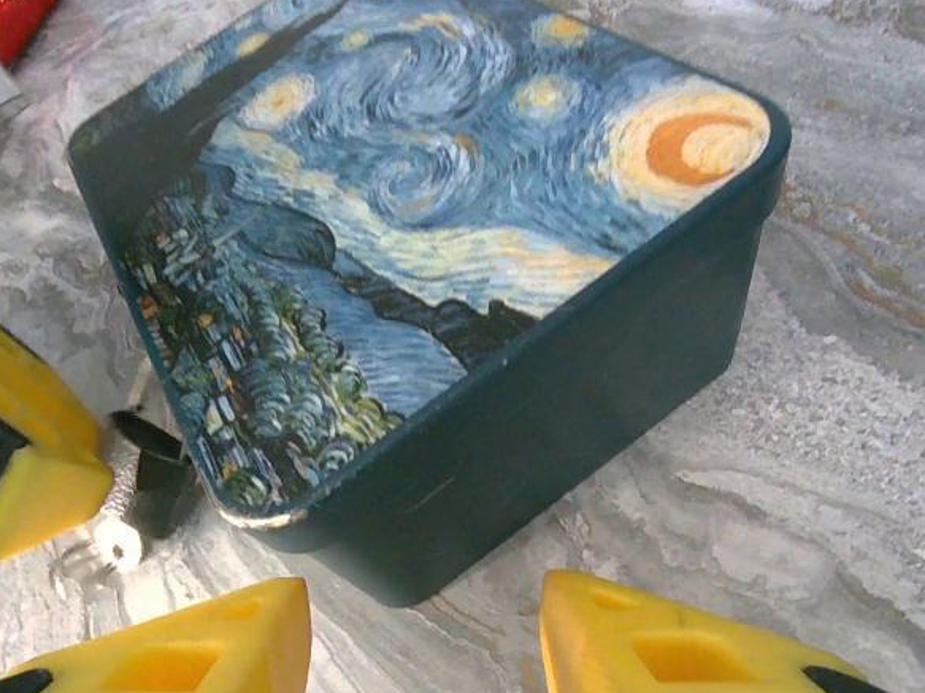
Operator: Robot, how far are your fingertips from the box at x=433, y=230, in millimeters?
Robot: 72mm
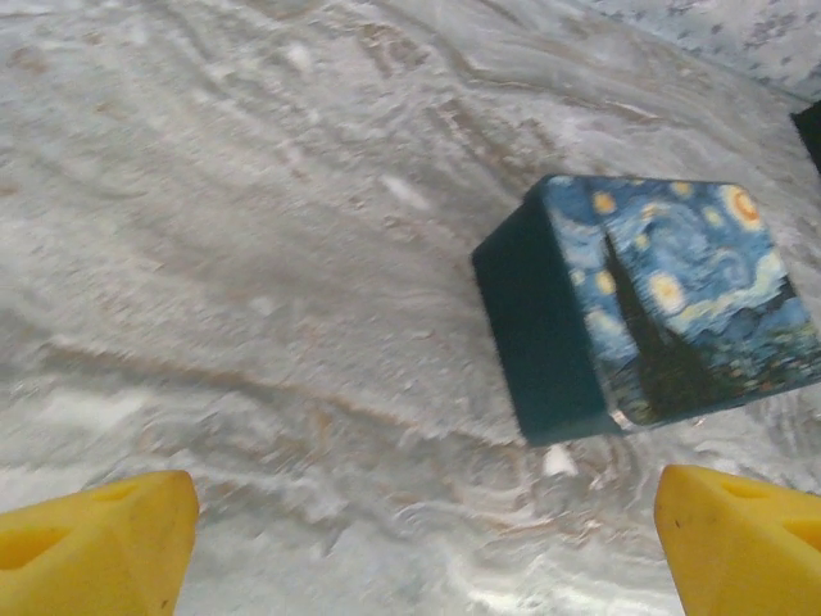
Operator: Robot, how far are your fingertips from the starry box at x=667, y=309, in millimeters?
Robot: 199mm
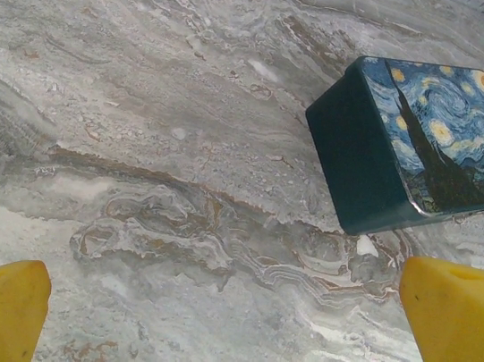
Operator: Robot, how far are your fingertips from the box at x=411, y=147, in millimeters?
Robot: 208mm
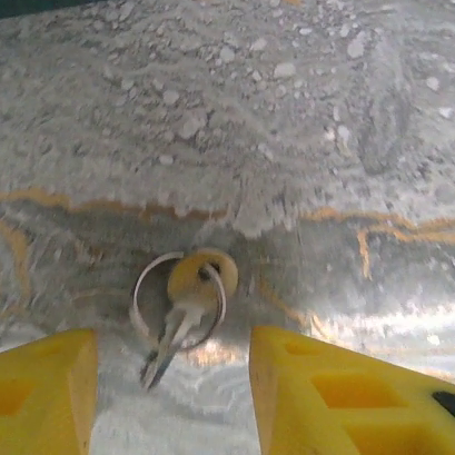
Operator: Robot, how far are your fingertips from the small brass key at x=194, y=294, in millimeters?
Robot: 15mm
